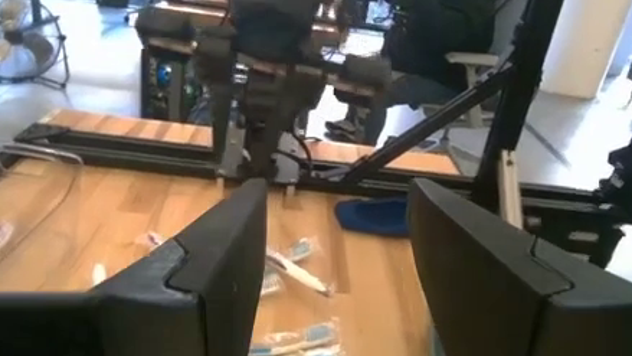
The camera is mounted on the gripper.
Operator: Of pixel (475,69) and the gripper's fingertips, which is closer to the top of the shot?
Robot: pixel (475,69)
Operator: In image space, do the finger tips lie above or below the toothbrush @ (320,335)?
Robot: above
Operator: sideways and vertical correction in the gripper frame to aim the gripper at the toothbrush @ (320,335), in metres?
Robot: 0.007 right, then 0.313 down
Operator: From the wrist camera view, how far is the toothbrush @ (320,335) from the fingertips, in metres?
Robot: 0.414
